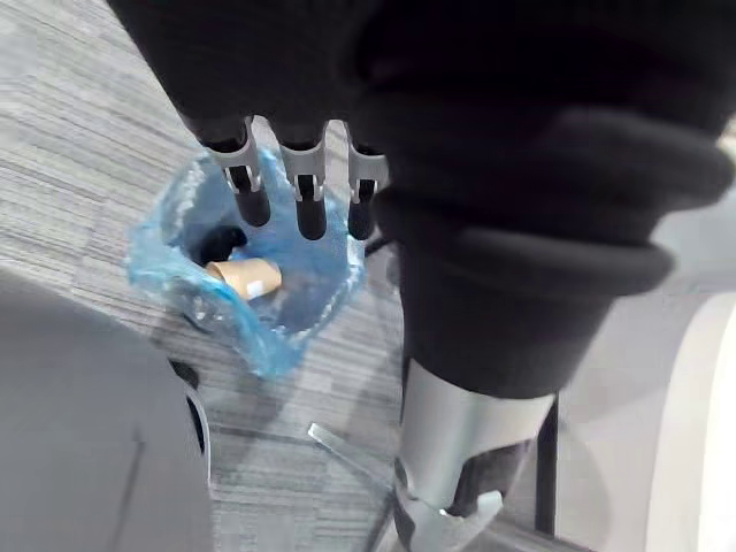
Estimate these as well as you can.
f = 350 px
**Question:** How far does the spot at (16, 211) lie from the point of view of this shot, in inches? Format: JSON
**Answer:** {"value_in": 18.6}

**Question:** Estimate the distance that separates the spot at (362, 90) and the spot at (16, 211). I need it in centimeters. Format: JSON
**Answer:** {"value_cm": 64.7}

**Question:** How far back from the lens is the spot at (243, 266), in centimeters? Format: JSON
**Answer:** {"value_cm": 57.3}

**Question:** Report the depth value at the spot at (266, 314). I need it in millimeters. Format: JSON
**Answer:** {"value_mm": 606}

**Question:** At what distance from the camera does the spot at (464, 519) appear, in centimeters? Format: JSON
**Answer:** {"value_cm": 9.0}

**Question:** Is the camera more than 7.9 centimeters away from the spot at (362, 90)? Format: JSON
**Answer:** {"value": false}

